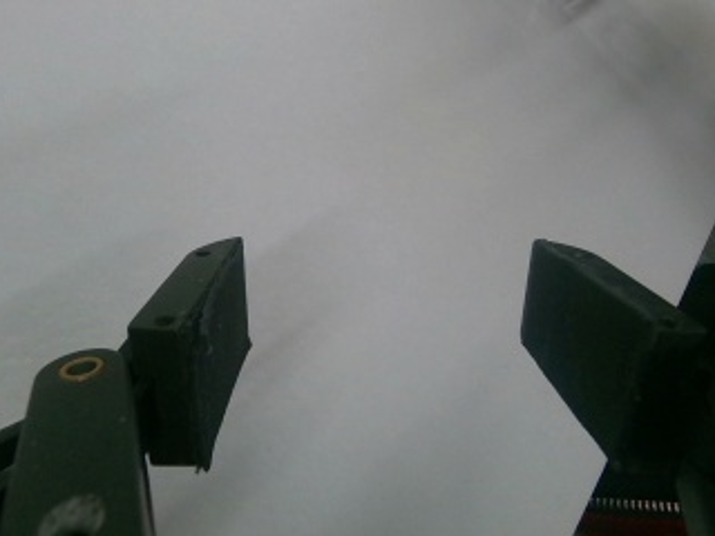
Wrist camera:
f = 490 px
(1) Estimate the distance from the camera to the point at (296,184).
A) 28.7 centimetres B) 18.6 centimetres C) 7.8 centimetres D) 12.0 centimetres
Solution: B
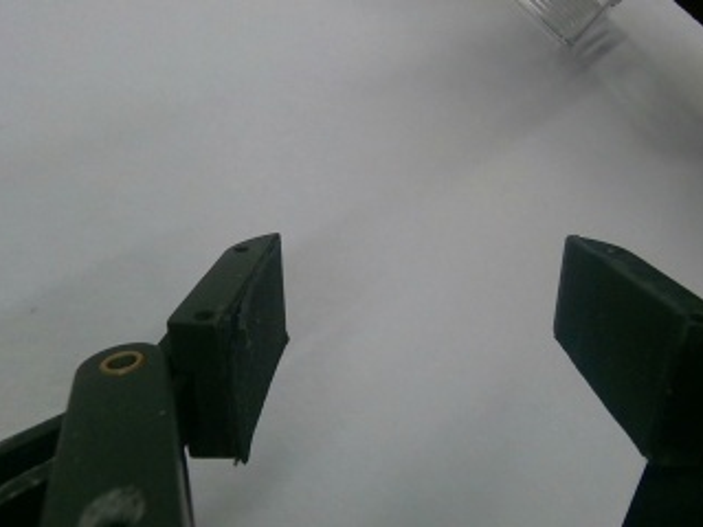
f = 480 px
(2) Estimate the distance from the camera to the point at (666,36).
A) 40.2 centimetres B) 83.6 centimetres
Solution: A
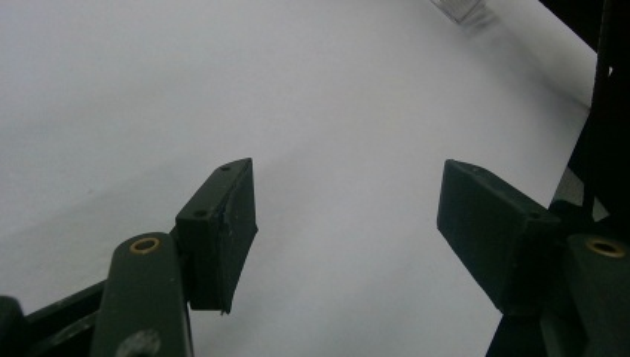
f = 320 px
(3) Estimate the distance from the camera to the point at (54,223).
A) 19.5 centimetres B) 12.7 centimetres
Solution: B
